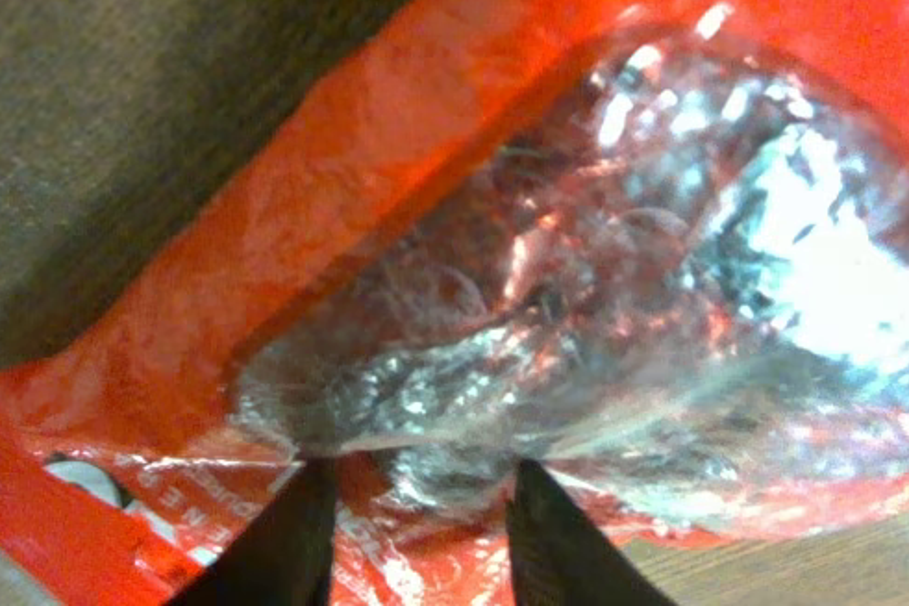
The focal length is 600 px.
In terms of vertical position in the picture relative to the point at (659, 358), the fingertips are further down.
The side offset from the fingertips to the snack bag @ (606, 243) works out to 2.2 centimetres to the right.
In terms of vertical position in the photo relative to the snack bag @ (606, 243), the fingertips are further down.
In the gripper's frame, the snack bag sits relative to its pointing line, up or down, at 4.5 centimetres up.
